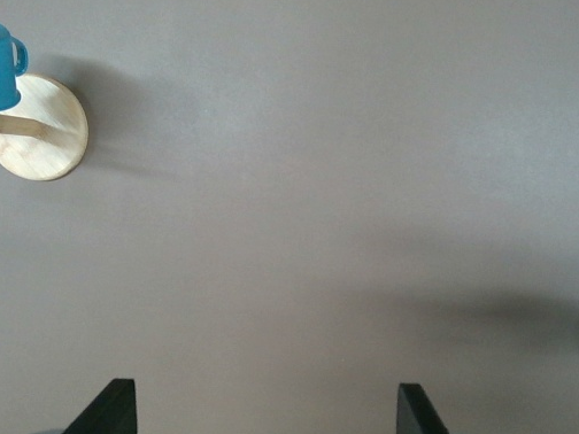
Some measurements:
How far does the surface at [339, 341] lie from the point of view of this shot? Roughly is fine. 24in
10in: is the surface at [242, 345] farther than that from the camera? yes
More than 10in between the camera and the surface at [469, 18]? yes
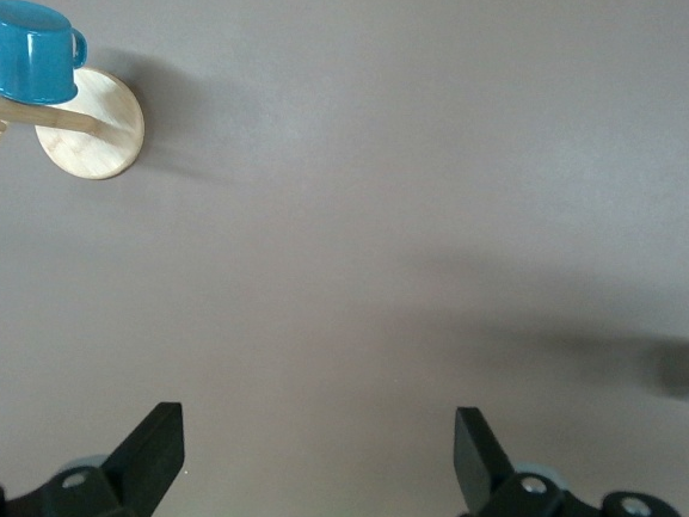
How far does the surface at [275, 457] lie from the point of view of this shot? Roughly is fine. 26in
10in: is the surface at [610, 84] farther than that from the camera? yes
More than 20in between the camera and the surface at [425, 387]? yes
